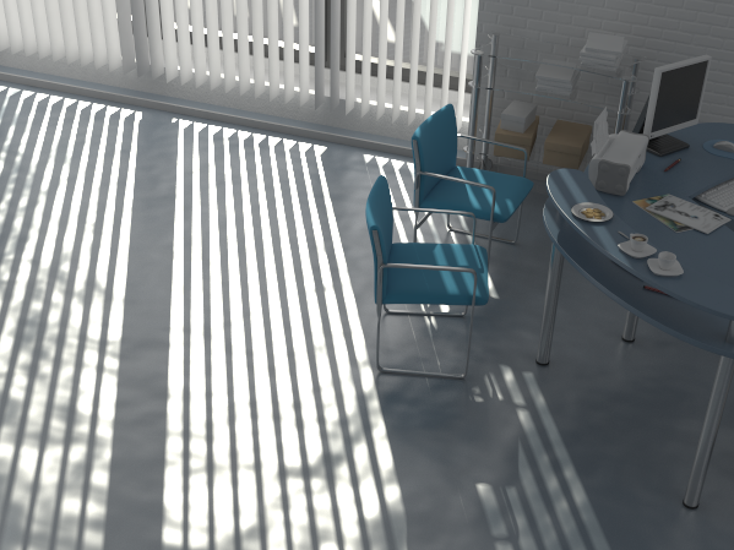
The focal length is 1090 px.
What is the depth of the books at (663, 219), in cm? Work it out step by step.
Edge pixels: (644, 198), (688, 229)
Physical size ~ 23.0 cm
Apparent size = sqrt((688 - 644)**2 + (229 - 198)**2) = 54 px
Depth = focal length * physical size / apparent size = 1090 * 23.0 / 54 = 464.3 cm
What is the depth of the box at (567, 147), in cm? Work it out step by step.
Edge pixels: (570, 121), (562, 168)
Physical size ~ 26.5 cm
Apparent size = sqrt((570 - 562)**2 + (168 - 121)**2) = 48 px
Depth = focal length * physical size / apparent size = 1090 * 26.5 / 48 = 601.8 cm
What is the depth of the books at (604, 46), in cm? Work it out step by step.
Edge pixels: (585, 43), (626, 45)
Physical size ~ 21.9 cm
Apparent size = sqrt((626 - 585)**2 + (45 - 43)**2) = 41 px
Depth = focal length * physical size / apparent size = 1090 * 21.9 / 41 = 582.2 cm
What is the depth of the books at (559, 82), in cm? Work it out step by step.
Edge pixels: (535, 80), (577, 80)
Physical size ~ 22.9 cm
Apparent size = 577 - 535 = 42 px
Depth = focal length * physical size / apparent size = 1090 * 22.9 / 42 = 594.3 cm
